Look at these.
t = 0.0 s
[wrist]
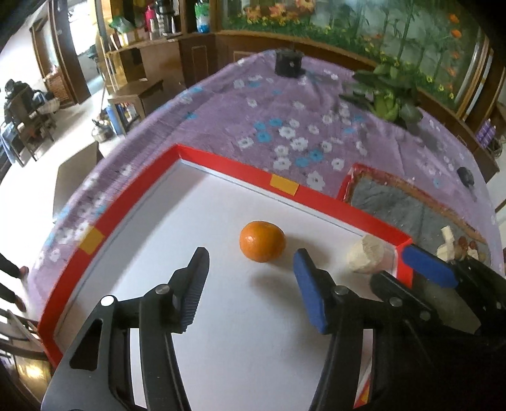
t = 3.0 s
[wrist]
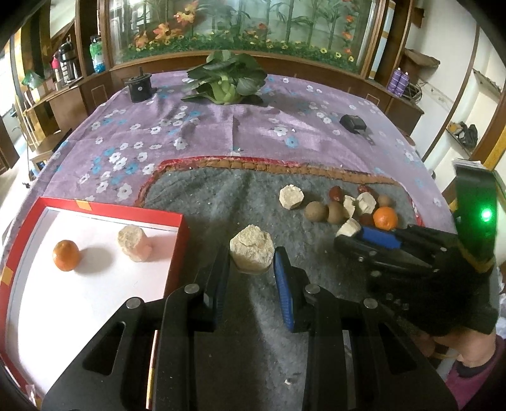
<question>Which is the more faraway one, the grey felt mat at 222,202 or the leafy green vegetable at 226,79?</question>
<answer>the leafy green vegetable</answer>
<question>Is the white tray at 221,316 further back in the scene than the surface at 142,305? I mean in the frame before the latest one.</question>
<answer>yes</answer>
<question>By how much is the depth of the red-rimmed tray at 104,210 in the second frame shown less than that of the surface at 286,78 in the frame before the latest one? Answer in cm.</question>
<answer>19.6cm</answer>
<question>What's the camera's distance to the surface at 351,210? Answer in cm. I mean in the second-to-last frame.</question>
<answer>15.0cm</answer>
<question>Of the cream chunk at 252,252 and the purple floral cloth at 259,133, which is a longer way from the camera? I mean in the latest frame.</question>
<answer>the purple floral cloth</answer>
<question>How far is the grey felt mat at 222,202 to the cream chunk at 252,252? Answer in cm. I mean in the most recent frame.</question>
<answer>9.9cm</answer>
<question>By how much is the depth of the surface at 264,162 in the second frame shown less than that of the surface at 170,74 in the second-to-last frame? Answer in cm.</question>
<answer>85.8cm</answer>
